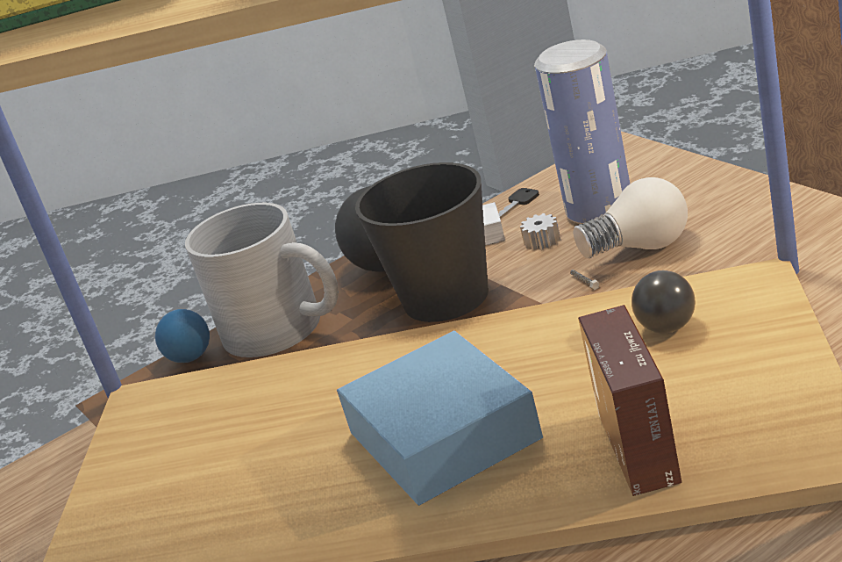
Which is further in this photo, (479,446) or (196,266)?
(196,266)

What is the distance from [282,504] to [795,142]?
2.284 ft

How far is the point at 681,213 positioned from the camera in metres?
0.899

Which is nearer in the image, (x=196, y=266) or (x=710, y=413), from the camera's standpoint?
(x=710, y=413)

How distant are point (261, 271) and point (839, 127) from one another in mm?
579

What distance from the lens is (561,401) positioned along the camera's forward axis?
77.3 cm

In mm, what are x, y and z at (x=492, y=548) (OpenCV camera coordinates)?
(38, 143, 683)

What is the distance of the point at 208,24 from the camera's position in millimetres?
539

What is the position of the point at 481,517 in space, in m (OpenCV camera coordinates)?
(0.034, 0.130, 0.699)

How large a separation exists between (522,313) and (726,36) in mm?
2826

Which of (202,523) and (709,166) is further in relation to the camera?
(709,166)

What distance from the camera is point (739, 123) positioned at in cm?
310.3

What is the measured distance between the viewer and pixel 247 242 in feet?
3.161

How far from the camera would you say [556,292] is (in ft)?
2.972

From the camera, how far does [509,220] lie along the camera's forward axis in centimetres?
101.7

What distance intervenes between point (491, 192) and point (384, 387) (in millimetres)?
2360

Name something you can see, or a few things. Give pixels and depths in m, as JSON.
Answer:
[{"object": "mug", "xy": [258, 279], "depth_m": 0.897}, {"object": "bulb", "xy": [636, 219], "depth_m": 0.895}]

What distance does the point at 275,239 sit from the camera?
89.7cm
